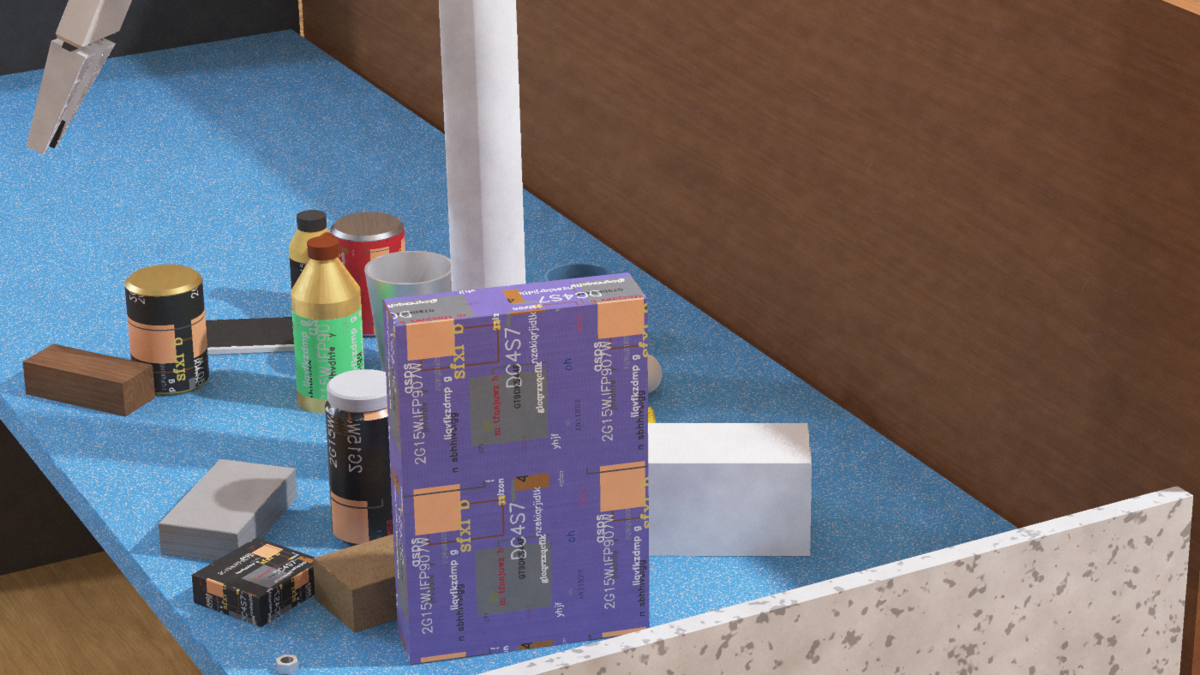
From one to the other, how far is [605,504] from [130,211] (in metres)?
1.129

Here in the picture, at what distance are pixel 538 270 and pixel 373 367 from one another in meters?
0.295

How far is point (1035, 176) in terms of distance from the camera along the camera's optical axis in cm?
240.5

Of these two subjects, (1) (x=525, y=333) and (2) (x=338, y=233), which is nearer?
(1) (x=525, y=333)

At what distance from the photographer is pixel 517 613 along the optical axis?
2.290 m

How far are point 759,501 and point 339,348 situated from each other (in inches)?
19.13

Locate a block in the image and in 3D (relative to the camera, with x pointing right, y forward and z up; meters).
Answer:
(89,379), at (-0.485, 2.728, -0.040)

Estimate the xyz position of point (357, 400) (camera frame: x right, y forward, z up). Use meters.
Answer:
(-0.204, 2.413, -0.053)

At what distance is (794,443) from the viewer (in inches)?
96.27

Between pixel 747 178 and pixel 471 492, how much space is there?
719 mm

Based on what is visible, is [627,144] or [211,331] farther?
[627,144]

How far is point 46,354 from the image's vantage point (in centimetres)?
277.6

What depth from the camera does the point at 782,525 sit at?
7.986 feet

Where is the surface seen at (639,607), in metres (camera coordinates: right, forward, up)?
(0.032, 2.316, -0.218)

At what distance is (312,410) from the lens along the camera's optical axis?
2.727m

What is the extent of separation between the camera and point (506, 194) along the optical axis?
245.3 cm

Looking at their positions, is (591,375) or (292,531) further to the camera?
(292,531)

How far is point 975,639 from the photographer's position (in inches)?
87.27
